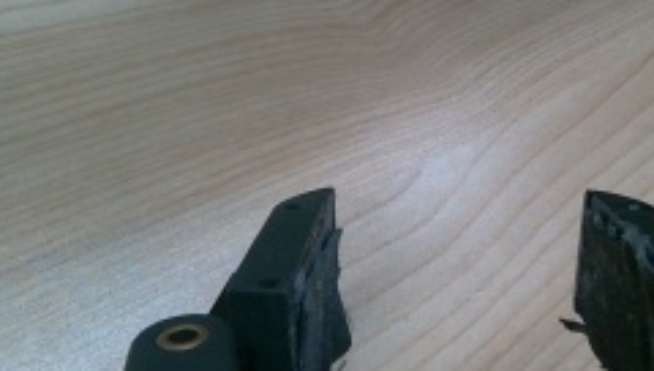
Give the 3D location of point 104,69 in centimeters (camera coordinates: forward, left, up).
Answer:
(15.2, 5.3, 2.8)

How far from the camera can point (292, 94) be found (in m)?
0.16

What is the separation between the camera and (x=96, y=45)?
0.509 feet

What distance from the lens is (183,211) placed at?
5.46 inches

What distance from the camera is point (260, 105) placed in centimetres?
15.8

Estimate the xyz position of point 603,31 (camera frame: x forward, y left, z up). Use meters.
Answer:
(0.208, -0.101, 0.056)

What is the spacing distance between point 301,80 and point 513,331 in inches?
3.42

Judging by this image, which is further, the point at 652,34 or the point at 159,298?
the point at 652,34

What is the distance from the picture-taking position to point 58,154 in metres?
0.14

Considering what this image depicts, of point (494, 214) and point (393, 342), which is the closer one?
point (393, 342)

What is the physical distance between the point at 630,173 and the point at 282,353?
0.15 metres

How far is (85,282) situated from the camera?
0.415 feet

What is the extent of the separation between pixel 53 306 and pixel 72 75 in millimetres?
57

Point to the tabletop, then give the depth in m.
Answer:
(96, 107), 0.147 m

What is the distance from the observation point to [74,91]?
148mm

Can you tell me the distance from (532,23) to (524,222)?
8.0cm

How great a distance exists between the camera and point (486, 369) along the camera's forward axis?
0.14 m

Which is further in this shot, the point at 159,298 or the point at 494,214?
the point at 494,214
